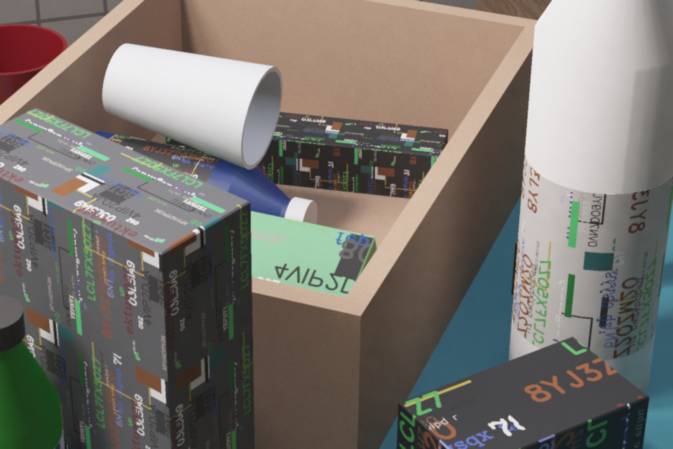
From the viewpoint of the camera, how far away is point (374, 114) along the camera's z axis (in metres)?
1.32

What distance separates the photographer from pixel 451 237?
1.09m

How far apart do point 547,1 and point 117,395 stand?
2.94 meters

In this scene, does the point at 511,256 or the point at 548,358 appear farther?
the point at 511,256

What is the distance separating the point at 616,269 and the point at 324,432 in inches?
7.57

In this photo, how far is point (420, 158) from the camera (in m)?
1.24

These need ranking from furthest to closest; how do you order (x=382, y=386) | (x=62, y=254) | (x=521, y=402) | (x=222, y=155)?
(x=222, y=155)
(x=382, y=386)
(x=521, y=402)
(x=62, y=254)

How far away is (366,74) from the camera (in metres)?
1.30

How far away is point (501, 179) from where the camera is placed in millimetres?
1197

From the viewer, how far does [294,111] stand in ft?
4.41

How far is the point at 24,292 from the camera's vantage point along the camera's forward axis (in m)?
0.86

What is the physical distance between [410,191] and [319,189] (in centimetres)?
6.8

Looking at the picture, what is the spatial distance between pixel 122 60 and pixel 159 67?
0.03 m

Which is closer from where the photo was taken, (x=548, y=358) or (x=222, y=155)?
(x=548, y=358)

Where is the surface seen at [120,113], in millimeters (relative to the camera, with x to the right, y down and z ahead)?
(-145, -75, 1163)

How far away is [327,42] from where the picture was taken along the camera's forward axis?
4.276 feet

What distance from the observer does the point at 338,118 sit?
4.207 ft

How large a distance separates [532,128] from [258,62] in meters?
0.40

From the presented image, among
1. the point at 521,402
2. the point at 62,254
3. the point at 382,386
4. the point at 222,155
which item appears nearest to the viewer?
the point at 62,254

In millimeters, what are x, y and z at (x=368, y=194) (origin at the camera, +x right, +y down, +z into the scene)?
(23, -22, 1264)

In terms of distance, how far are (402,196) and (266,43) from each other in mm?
167

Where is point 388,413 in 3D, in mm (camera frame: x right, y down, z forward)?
(31, 112, 1024)
